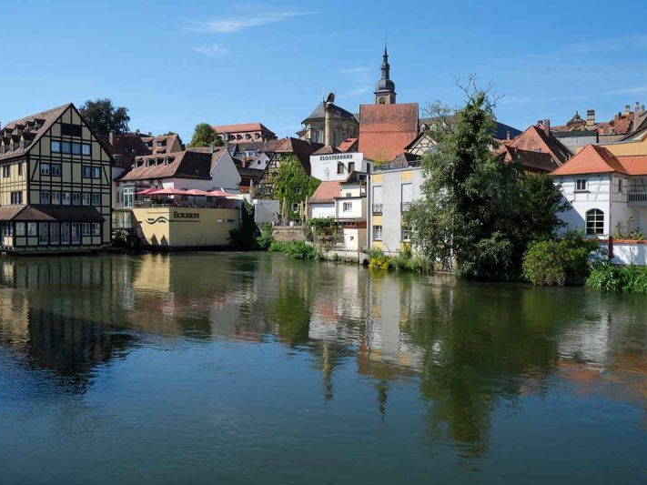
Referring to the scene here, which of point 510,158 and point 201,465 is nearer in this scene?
point 201,465

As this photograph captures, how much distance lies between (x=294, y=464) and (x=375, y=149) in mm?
58282

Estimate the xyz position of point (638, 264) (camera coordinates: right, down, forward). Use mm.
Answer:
(14558, 1009, 28973)

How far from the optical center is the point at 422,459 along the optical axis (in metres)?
9.11

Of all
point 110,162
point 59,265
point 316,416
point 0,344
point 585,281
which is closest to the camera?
point 316,416

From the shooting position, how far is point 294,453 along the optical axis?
919 cm

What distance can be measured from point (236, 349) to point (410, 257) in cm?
2244

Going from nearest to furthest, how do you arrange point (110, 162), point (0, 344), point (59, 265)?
point (0, 344)
point (59, 265)
point (110, 162)

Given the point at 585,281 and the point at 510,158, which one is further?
the point at 510,158

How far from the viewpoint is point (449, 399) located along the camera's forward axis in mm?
11859

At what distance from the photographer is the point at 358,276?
34.0m

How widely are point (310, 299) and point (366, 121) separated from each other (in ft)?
147

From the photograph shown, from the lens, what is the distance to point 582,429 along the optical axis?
10.4 m

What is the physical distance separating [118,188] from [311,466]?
190 ft

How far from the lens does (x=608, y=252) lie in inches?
1172

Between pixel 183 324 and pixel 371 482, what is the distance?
38.0ft

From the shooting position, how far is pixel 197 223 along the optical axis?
5484 cm

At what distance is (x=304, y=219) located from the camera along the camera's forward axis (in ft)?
186

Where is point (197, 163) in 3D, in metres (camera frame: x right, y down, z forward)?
(-12.19, -7.68, 59.72)

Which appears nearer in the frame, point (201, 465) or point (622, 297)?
point (201, 465)

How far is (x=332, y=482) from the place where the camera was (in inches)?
326

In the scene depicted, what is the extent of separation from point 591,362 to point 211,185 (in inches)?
1951

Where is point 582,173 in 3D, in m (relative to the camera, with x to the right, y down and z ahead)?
(13.54, -3.61, 32.65)
